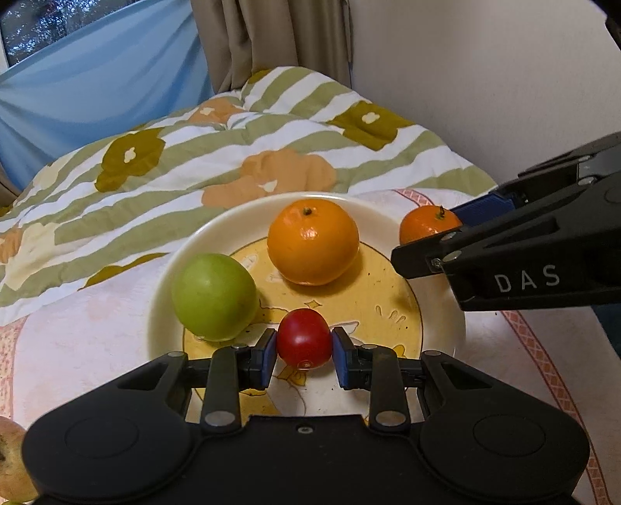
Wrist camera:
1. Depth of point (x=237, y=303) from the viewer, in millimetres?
160 millimetres
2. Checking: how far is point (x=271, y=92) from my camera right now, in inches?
33.4 inches
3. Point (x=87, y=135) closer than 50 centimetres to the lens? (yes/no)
no
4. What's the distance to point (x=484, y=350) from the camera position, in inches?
6.7 inches
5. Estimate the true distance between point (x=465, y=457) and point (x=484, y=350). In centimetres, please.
15.6 centimetres
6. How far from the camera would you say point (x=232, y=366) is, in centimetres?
9.1 centimetres
